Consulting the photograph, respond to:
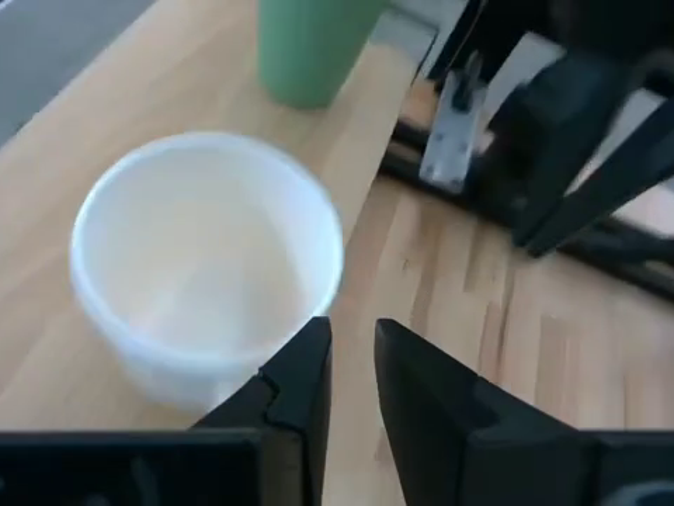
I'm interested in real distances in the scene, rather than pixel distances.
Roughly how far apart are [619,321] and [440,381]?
51.3 centimetres

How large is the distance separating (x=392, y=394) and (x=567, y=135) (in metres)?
0.092

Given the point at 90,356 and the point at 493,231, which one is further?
the point at 493,231

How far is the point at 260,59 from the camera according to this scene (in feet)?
0.979

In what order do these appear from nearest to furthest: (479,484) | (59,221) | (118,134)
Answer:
(479,484) < (59,221) < (118,134)

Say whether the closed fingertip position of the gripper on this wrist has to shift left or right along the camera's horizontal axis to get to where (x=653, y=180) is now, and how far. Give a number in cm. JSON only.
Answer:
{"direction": "right", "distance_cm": 7.8}

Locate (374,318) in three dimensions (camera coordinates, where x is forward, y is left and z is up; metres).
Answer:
(0.419, -0.034, -0.060)

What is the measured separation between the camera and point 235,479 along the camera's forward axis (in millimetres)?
35

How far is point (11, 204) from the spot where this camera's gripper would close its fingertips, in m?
0.211

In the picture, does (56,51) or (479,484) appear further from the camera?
(56,51)

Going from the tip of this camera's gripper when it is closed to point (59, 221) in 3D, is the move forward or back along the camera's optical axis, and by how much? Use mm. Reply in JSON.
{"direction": "forward", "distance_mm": 117}

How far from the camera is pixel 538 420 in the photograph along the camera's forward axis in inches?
2.43

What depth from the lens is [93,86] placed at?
0.272 meters

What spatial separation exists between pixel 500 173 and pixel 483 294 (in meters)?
0.123

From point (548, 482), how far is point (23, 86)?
1.840 meters

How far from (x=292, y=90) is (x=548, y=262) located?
35.6cm

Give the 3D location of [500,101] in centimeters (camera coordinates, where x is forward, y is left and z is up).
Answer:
(58.4, -20.5, 19.0)

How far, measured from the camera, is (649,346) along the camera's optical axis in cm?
49.2

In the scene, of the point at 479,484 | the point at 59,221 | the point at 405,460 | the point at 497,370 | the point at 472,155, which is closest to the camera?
the point at 479,484

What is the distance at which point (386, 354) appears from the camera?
0.300ft

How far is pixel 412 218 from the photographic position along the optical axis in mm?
488

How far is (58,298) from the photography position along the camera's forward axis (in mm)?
209

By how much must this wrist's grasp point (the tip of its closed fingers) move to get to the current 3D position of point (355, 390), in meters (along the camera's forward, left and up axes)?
(0.272, -0.011, -0.095)

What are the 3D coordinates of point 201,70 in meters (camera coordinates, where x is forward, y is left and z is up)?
(0.303, 0.092, 0.123)

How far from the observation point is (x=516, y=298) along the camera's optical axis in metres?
0.475

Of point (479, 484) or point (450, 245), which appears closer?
point (479, 484)

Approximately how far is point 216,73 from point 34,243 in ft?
0.534
